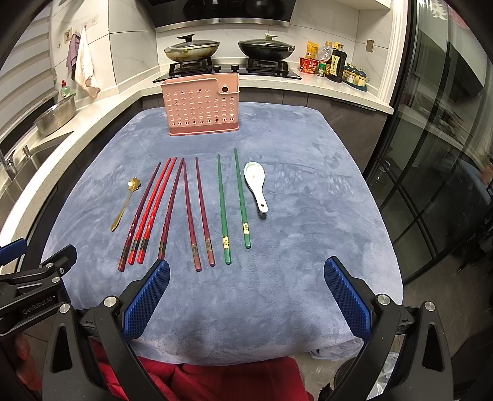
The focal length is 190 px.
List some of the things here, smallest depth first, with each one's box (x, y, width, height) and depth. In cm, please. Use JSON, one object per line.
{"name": "purple cloth", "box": [43, 102, 360, 263], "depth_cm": 21.4}
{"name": "red chopstick", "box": [183, 162, 19, 110], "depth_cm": 23.8}
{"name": "red chopstick", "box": [128, 158, 43, 107], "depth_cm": 24.0}
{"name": "red chopstick", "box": [118, 162, 43, 110], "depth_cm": 24.3}
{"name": "green chopstick", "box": [217, 154, 14, 110], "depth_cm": 24.4}
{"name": "red chopstick", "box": [137, 157, 40, 107], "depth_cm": 25.1}
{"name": "red chopstick", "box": [158, 158, 26, 101], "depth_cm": 25.4}
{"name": "green chopstick", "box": [234, 147, 17, 102], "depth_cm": 26.1}
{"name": "gold spoon", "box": [110, 177, 31, 55], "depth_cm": 32.0}
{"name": "white ceramic spoon", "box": [244, 162, 24, 51], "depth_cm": 33.7}
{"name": "pink plastic basket", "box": [161, 73, 78, 62], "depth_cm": 39.1}
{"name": "black wok", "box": [238, 34, 57, 27], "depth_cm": 71.6}
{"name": "dark sauce bottle", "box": [327, 42, 20, 41], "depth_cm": 76.6}
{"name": "black gas stove", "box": [153, 58, 149, 25], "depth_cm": 85.0}

